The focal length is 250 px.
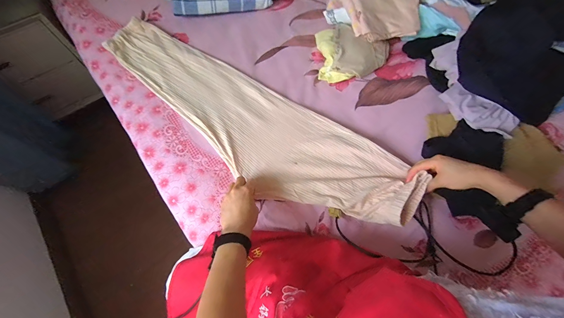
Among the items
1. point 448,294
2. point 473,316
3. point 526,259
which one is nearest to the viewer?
point 473,316

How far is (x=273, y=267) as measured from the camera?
491mm

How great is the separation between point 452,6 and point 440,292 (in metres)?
0.791

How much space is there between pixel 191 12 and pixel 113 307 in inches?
44.12

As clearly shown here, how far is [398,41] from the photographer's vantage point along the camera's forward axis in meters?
0.791

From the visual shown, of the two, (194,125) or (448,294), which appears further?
(194,125)

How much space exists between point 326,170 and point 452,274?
13.77 inches

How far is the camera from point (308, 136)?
652 millimetres

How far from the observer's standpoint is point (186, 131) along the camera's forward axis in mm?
648

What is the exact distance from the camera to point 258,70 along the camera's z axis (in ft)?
2.399

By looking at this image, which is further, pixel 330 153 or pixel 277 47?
pixel 277 47

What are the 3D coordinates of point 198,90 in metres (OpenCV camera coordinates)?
(-0.230, -0.187, 0.689)

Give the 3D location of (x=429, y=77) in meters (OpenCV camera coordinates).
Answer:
(0.435, -0.240, 0.738)

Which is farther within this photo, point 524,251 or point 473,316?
point 524,251

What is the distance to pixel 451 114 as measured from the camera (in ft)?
2.096

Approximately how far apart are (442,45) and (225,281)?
0.830m

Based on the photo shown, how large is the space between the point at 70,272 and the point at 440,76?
4.739 feet

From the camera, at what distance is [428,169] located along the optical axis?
1.797ft

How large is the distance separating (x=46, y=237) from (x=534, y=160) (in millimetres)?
1583

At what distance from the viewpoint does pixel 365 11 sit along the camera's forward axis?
686 mm

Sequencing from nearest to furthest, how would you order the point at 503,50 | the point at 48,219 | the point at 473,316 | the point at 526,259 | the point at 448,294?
the point at 473,316, the point at 448,294, the point at 526,259, the point at 503,50, the point at 48,219

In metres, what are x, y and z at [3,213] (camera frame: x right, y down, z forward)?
(-0.946, 0.186, 0.849)

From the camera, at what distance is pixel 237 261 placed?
0.396 meters
